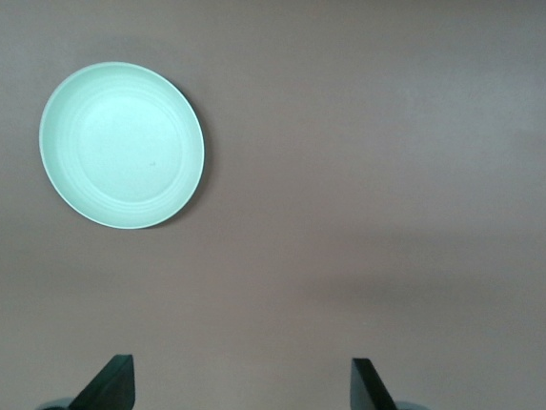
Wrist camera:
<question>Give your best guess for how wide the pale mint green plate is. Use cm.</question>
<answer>I'd put it at 22 centimetres.</answer>
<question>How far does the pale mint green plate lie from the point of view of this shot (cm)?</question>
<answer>It's 53 centimetres away.</answer>
